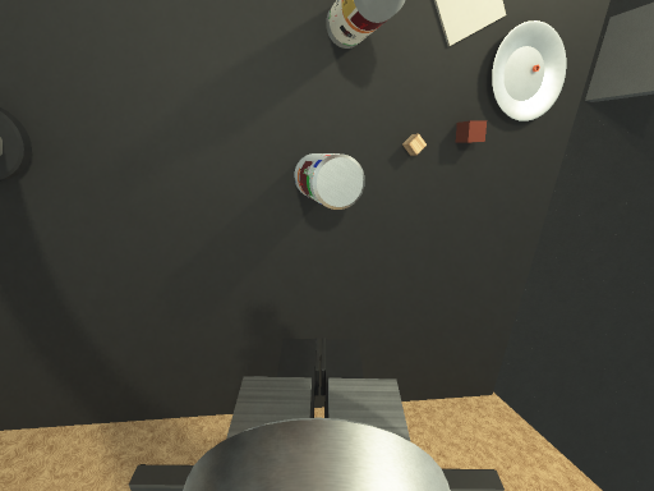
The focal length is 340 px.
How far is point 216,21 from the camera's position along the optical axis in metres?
0.43

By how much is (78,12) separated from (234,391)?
1.840 feet

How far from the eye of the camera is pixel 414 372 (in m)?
0.67

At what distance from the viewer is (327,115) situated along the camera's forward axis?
0.50 metres

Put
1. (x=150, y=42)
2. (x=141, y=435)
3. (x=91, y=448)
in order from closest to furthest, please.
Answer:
(x=150, y=42) → (x=91, y=448) → (x=141, y=435)

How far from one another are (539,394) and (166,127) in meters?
2.43

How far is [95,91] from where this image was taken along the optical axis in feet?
1.35

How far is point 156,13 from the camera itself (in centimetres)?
40.9

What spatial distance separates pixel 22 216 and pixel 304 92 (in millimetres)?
398

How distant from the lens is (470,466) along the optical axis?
549 mm

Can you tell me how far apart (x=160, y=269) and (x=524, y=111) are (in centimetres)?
63.5

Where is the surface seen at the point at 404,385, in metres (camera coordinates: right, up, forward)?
(0.153, -0.278, 0.672)

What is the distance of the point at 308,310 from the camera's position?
57.0cm

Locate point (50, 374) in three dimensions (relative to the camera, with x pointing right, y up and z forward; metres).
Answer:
(-0.394, -0.183, 0.482)

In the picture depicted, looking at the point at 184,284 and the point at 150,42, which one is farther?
the point at 184,284

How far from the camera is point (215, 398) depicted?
56.4 cm

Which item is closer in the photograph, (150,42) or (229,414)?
(150,42)
